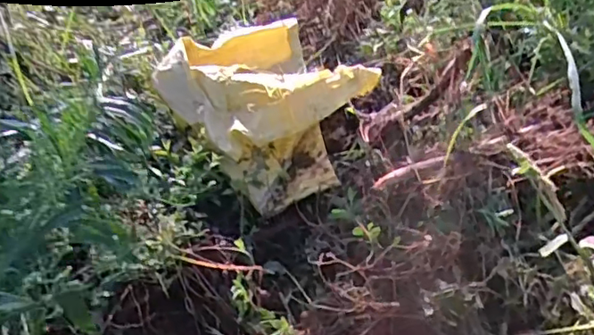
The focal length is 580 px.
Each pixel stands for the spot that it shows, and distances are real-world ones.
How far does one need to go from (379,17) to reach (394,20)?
0.023 m

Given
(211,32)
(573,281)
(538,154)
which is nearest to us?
(573,281)

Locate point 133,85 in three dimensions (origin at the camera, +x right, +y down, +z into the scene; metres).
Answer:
(-0.217, -0.109, 0.772)

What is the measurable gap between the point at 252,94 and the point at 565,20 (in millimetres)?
478

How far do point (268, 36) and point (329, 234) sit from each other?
0.296 metres

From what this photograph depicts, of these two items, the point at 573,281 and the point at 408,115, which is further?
the point at 408,115

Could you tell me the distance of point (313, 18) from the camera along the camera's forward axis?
960 millimetres

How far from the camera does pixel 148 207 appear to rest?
621mm

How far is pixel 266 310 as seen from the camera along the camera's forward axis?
2.029 ft

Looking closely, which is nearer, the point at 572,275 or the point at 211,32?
the point at 572,275

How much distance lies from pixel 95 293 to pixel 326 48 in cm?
48.6

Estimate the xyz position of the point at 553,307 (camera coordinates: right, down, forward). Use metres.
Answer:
(0.264, 0.144, 0.598)

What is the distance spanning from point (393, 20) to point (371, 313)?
45.5 centimetres

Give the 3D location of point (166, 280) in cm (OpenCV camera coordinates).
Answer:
(-13.3, 11.5, 59.3)

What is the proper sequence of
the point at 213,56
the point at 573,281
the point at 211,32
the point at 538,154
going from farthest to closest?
1. the point at 211,32
2. the point at 213,56
3. the point at 538,154
4. the point at 573,281

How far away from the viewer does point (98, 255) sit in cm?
56.9

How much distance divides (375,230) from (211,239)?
180 millimetres

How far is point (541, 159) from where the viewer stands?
671 mm

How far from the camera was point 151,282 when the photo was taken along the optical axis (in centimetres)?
59.8

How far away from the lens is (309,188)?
27.29 inches

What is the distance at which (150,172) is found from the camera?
643 millimetres

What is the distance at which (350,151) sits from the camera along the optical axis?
76.1 cm

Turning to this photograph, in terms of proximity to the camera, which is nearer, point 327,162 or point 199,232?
point 199,232
